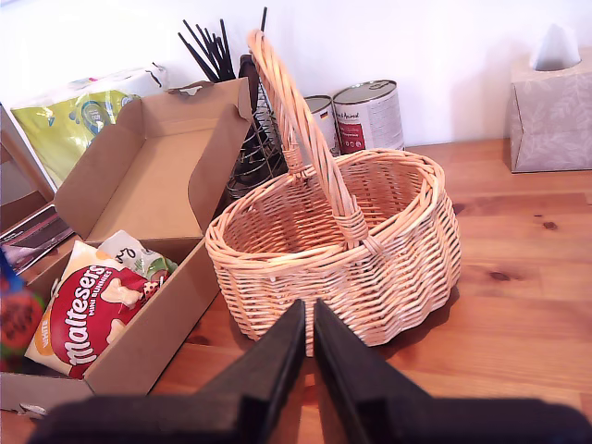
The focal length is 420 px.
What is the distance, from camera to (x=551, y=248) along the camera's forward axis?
1.360 ft

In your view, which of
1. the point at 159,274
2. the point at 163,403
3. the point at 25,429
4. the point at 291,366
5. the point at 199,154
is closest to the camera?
the point at 163,403

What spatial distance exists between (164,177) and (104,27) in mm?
406

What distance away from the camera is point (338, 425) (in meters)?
0.088

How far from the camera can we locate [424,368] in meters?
0.333

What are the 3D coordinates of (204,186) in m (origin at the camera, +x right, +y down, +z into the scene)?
(-0.112, -0.043, 0.481)

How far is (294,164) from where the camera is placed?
1.392ft

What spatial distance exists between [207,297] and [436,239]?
0.857ft

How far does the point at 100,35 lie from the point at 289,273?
74.3 cm

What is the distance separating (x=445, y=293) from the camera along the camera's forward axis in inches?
13.65

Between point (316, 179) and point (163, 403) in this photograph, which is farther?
point (316, 179)

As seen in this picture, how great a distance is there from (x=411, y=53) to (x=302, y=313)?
0.614m

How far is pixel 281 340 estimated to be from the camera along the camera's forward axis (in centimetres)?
10.0

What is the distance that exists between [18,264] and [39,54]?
469 mm

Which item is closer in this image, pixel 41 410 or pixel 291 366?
pixel 291 366

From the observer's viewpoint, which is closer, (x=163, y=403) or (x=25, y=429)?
(x=163, y=403)

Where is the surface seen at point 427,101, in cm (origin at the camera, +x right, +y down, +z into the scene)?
(20.0, -19.6, 66.9)

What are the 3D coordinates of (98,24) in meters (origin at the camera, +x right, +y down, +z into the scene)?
(-0.382, -0.375, 0.789)

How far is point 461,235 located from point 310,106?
312 mm

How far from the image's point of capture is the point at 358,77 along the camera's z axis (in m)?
0.685

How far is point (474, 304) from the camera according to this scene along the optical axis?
377 mm

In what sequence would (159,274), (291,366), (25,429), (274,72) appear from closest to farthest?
1. (291,366)
2. (274,72)
3. (25,429)
4. (159,274)

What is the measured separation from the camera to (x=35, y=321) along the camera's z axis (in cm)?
46.5
